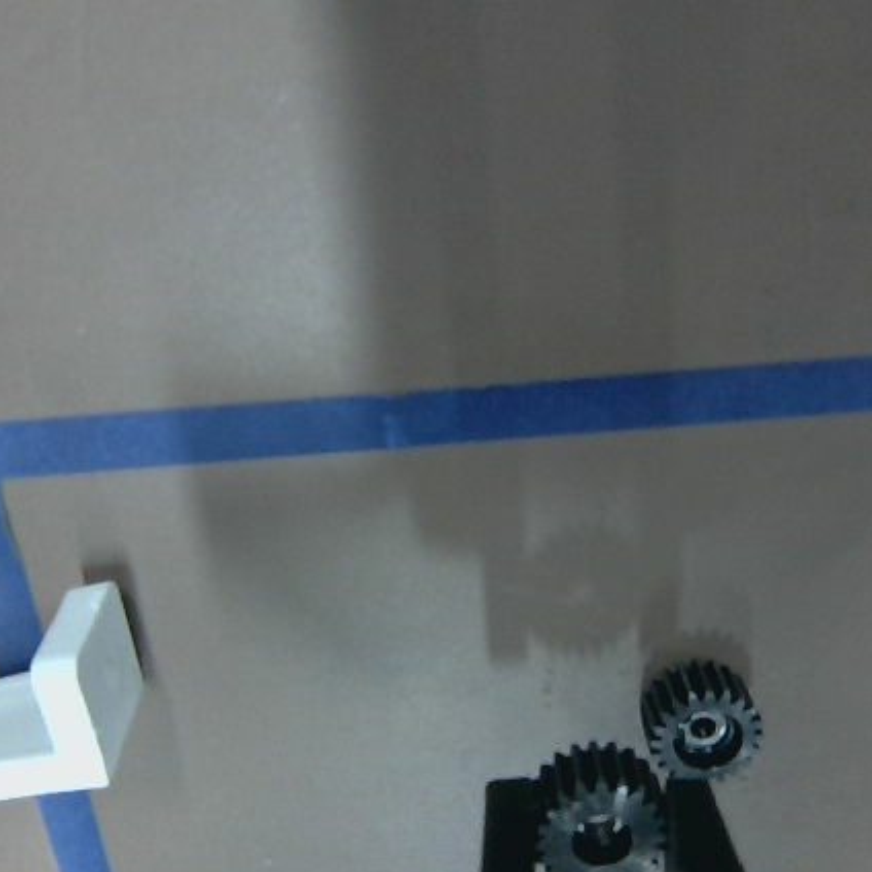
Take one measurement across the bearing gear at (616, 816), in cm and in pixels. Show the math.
Actual size ≈ 1.9 cm
Edges: (544, 819), (664, 815)
Apparent size = √((664 - 544)² + (819 - 815)²) = 120 px
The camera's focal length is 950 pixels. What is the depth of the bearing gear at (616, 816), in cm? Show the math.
Distance = focal length · actual size / apparent size = 950 · 1.9 / 120 = 15.0 cm
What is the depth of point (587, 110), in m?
0.146
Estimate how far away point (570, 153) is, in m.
0.148
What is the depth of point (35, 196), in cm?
14.5
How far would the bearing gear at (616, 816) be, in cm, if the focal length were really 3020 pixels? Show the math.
Distance = focal length · actual size / apparent size = 3020 · 1.9 / 120 = 47.8 cm
